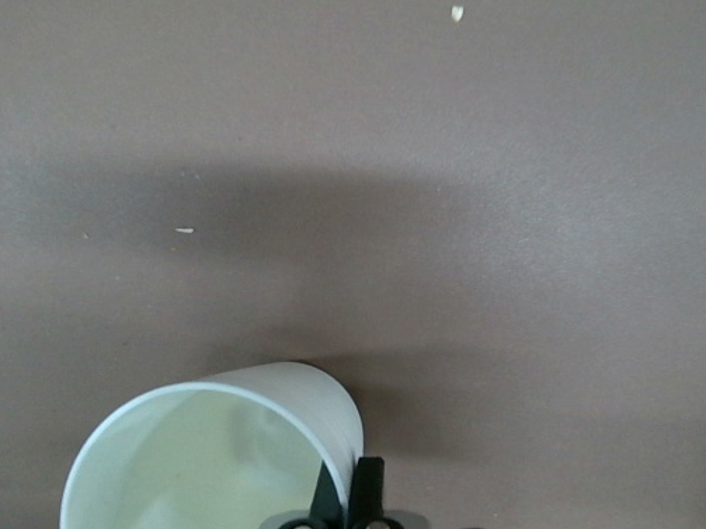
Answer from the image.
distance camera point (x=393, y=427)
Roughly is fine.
21cm
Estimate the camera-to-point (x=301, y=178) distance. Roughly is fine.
20cm
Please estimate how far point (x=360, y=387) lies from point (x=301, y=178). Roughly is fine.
8cm
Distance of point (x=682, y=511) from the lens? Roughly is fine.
20cm
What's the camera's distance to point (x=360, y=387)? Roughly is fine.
21cm
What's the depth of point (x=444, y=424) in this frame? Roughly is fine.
21cm
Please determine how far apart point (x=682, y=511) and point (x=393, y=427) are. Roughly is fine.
12cm
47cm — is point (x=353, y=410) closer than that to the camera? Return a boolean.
true
